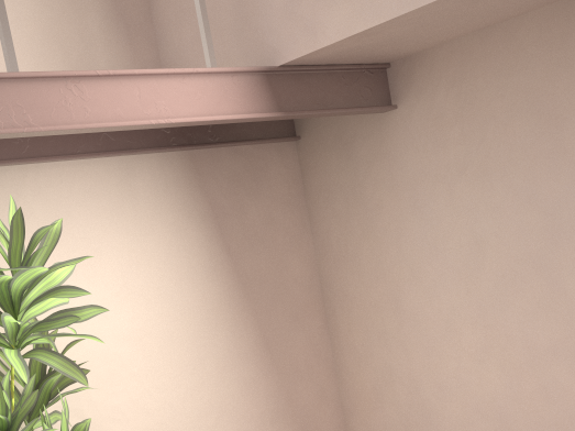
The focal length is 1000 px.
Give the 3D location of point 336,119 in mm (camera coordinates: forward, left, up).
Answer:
(5121, -246, 461)

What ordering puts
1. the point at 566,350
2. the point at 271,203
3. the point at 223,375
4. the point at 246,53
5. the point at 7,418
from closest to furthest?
the point at 7,418
the point at 566,350
the point at 246,53
the point at 223,375
the point at 271,203

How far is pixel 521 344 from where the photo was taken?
4386 mm

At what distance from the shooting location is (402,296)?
4.90 meters

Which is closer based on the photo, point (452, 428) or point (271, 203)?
point (452, 428)

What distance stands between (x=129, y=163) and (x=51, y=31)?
2.15 ft

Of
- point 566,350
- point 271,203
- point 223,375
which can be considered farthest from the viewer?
point 271,203

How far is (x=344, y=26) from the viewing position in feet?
13.3

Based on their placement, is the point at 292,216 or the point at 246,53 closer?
the point at 246,53

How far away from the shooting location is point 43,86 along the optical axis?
3.68 m

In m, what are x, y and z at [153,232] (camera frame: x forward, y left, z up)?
(4.72, 0.63, -0.09)

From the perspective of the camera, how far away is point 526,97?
427 centimetres

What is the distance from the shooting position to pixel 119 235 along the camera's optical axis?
4.59 metres

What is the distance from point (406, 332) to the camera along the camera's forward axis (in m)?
4.90

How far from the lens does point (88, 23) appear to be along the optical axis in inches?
188

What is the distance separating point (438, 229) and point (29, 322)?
194 cm

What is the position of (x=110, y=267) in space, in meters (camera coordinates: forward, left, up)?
(4.54, 0.80, -0.24)

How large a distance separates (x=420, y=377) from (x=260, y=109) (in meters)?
1.55

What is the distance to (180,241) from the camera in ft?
15.8

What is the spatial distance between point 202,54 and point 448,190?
128 cm

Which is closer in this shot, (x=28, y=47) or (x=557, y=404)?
(x=557, y=404)

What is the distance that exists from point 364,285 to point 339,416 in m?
0.76

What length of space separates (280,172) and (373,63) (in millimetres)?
824
